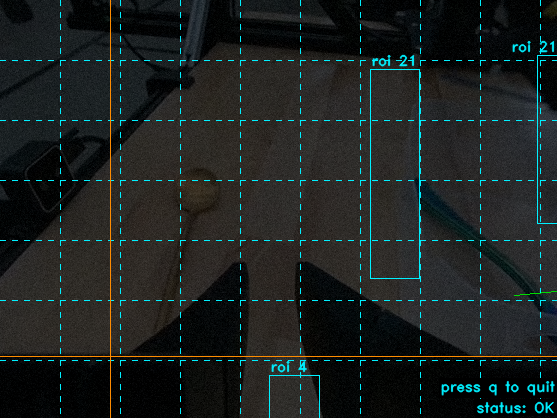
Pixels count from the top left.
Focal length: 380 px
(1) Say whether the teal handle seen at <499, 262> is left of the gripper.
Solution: No.
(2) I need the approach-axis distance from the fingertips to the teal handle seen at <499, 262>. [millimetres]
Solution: 134 mm.
